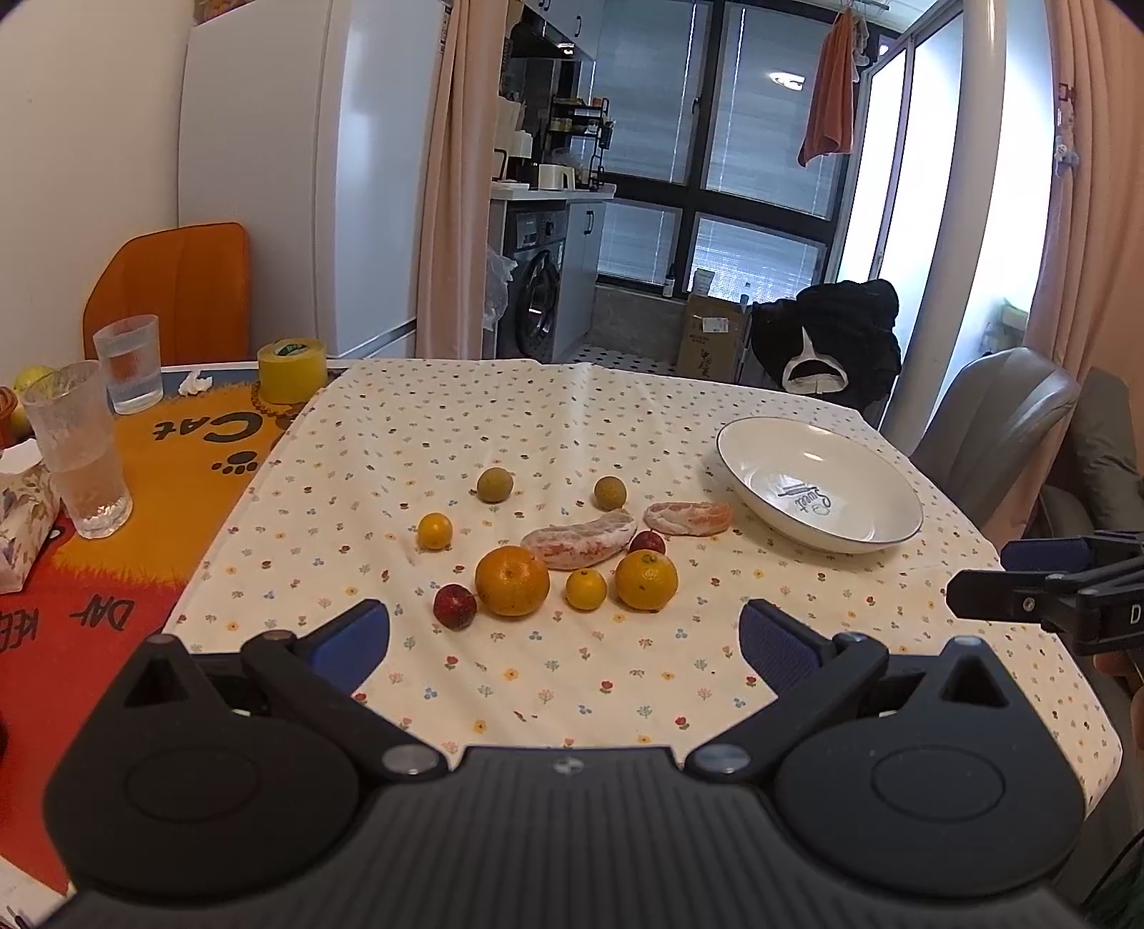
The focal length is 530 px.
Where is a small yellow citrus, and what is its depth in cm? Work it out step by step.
Position in the image: (586, 588)
Opposite edges: (564, 590), (608, 590)
Size in pixels = 608 - 564 = 44 px
Real size ≈ 2.6 cm
Distance = focal length × real size / size in pixels = 530 × 2.6 / 44 = 31.3 cm
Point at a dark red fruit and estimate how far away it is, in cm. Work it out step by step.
Position in the image: (455, 605)
Opposite edges: (435, 597), (474, 617)
Size in pixels = √((474 - 435)² + (617 - 597)²) = 44 px
Real size ≈ 2.5 cm
Distance = focal length × real size / size in pixels = 530 × 2.5 / 44 = 30.1 cm
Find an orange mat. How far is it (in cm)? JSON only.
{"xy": [180, 456], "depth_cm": 40.5}
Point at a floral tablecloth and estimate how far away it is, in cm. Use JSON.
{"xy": [572, 686], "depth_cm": 27.2}
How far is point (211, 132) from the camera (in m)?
0.793
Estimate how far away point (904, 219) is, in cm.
148.5
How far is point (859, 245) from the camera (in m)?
2.052
